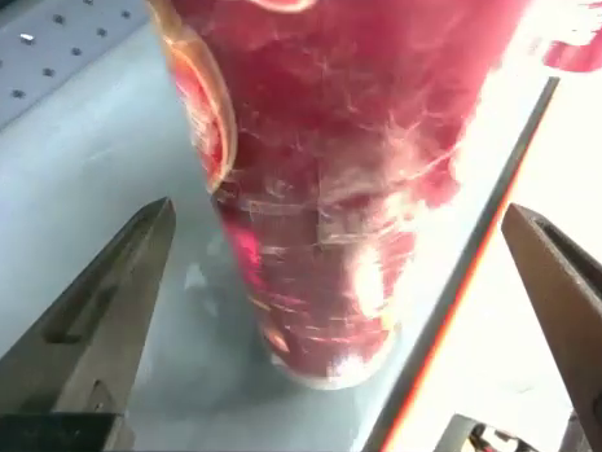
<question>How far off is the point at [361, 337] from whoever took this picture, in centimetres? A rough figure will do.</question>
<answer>15 centimetres</answer>
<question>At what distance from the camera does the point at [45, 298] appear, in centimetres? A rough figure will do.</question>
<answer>23 centimetres</answer>
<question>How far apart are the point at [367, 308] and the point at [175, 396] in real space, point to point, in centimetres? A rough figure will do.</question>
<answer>12 centimetres</answer>
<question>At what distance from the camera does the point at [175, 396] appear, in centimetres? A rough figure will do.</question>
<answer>20 centimetres</answer>
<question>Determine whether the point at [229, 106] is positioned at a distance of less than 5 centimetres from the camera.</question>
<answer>No</answer>
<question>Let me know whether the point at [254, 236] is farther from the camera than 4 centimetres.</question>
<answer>Yes</answer>
